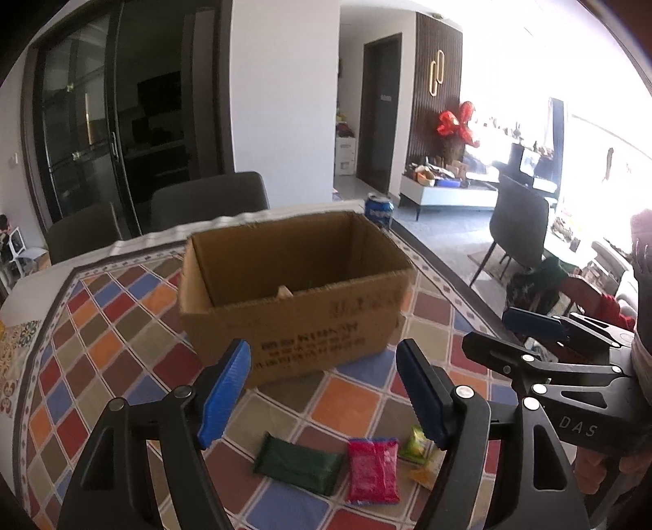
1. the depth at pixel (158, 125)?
about 91.0 inches
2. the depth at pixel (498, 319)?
about 14.7 inches
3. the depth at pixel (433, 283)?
about 17.9 inches
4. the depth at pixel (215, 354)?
about 8.6 inches
